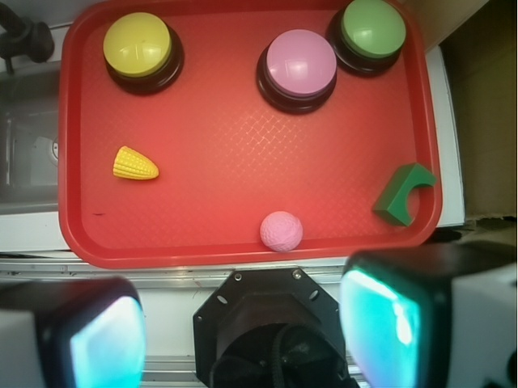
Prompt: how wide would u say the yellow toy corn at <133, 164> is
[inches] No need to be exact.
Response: around 1 in

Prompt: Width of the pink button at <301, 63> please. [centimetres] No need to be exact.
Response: around 7 cm

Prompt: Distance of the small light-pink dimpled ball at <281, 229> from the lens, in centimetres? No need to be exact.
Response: around 25 cm

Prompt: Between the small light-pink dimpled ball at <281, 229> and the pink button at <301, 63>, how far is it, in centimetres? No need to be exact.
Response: around 16 cm

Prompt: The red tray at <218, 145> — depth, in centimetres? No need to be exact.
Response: around 29 cm

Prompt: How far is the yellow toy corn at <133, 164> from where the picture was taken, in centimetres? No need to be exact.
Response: around 26 cm

